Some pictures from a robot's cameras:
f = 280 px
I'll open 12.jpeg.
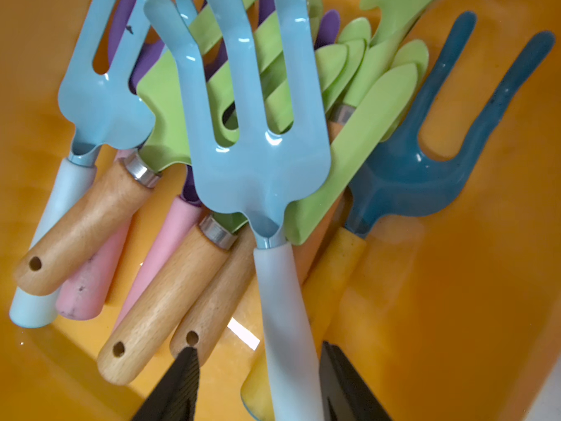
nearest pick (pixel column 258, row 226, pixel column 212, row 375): Pixel column 258, row 226.
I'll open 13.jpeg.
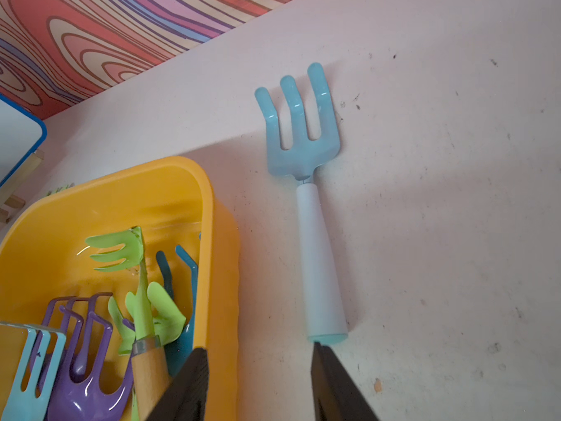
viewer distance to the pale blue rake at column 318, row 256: 19.0 centimetres.
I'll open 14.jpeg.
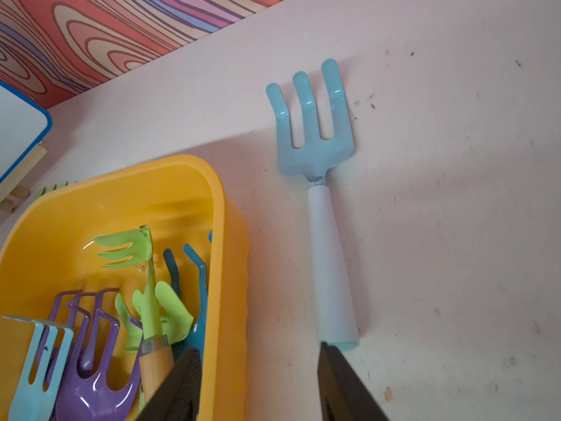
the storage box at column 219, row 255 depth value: 16.7 centimetres.
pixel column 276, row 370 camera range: 19.1 centimetres.
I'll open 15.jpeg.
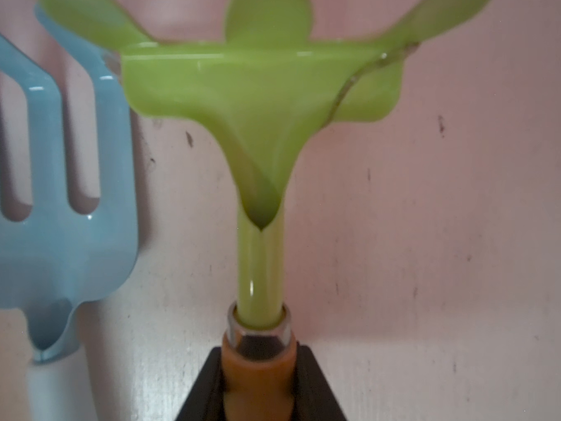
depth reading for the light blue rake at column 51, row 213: 9.6 centimetres.
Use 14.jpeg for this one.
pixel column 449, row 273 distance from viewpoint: 17.7 centimetres.
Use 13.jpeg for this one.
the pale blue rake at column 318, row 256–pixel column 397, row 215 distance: 6.2 centimetres.
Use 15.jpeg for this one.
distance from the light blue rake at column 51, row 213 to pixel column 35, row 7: 6.9 centimetres.
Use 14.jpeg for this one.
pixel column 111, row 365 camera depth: 23.4 centimetres.
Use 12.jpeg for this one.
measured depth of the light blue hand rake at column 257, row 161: 13.1 centimetres.
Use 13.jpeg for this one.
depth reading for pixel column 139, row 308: 21.0 centimetres.
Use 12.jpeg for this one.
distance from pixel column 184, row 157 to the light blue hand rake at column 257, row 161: 4.4 centimetres.
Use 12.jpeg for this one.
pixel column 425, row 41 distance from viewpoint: 15.3 centimetres.
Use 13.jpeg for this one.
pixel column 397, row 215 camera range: 19.8 centimetres.
